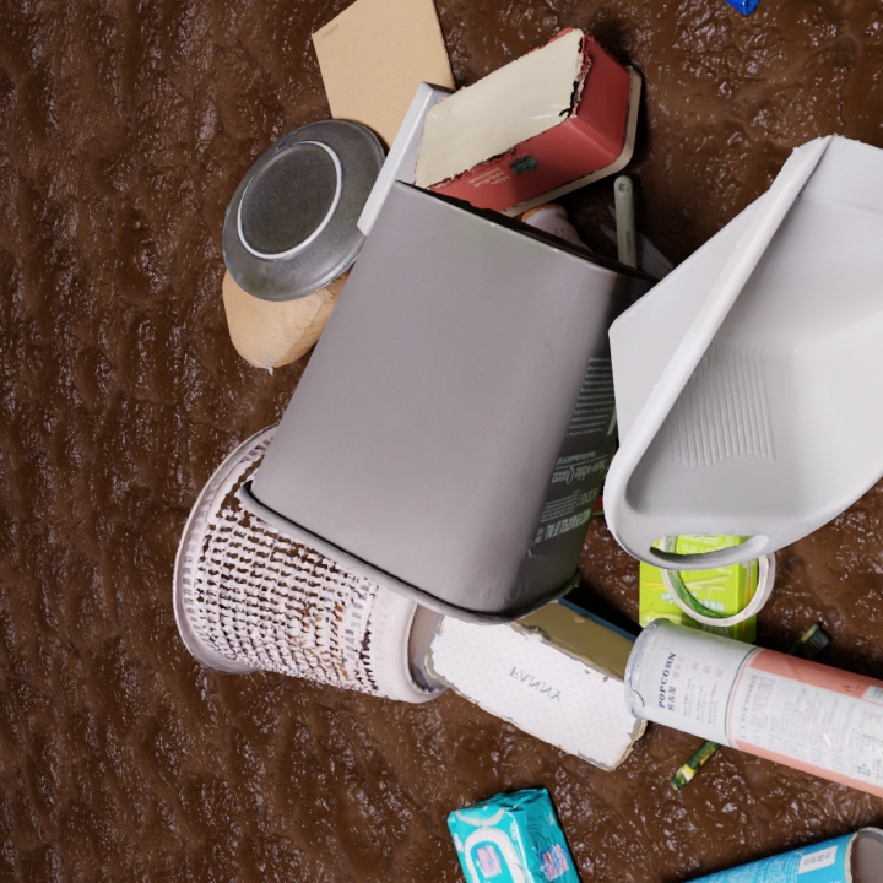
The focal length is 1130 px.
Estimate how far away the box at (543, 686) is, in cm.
83.1
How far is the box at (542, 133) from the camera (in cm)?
81.1
